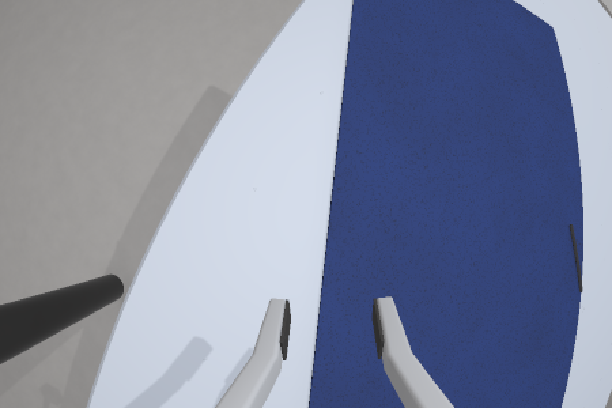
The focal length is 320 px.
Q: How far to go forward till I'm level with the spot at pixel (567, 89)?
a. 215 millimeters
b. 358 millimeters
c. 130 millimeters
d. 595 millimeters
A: a
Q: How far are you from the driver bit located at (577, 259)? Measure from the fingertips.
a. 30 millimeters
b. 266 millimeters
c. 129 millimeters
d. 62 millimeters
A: b
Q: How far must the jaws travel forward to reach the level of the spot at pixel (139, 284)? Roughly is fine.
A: 27 millimeters
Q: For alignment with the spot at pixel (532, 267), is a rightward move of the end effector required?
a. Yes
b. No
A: a
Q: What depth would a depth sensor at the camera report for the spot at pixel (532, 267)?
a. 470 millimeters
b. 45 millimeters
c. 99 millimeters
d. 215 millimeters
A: d
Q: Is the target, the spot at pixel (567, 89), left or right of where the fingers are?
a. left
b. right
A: b
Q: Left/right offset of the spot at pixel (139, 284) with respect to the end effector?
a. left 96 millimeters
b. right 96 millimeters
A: a
